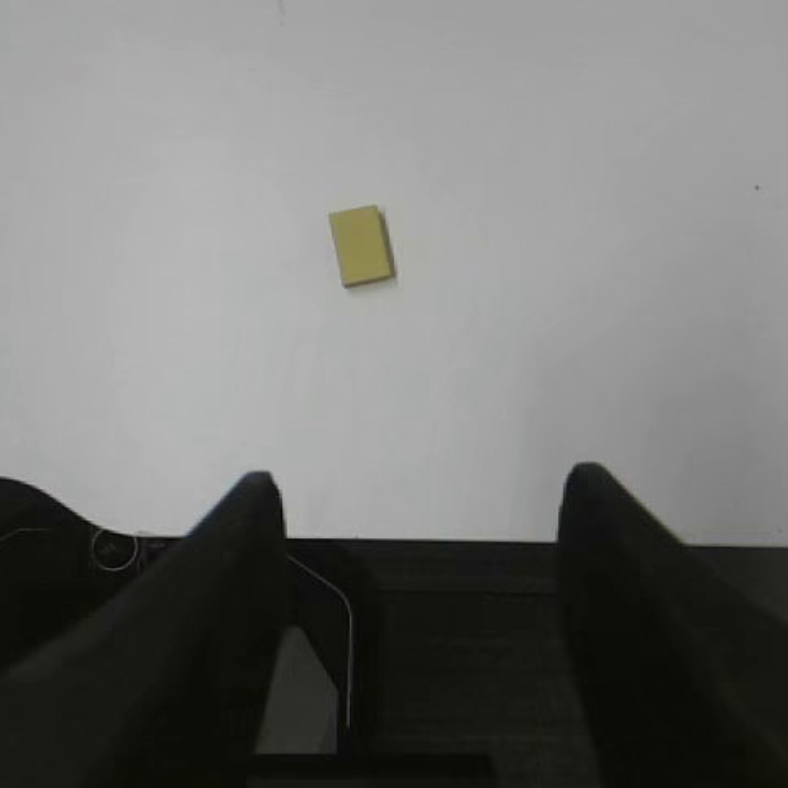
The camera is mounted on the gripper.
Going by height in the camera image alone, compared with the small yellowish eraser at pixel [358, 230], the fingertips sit lower.
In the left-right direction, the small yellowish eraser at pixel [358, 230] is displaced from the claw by 24 mm left.
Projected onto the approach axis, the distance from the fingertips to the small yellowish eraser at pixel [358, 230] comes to 231 mm.
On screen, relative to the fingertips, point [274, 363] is higher.
